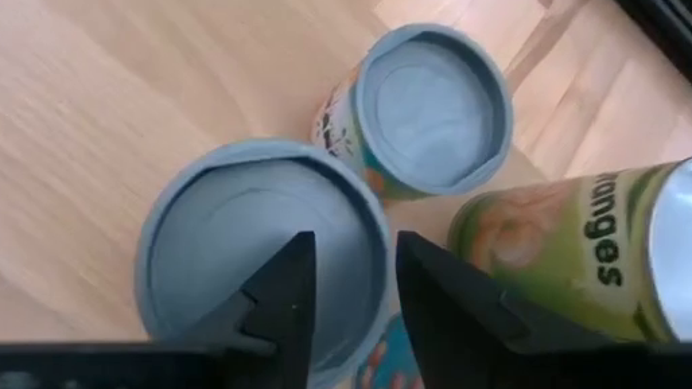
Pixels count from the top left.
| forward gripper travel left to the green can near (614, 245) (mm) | 26 |
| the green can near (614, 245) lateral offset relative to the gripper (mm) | right by 84 |
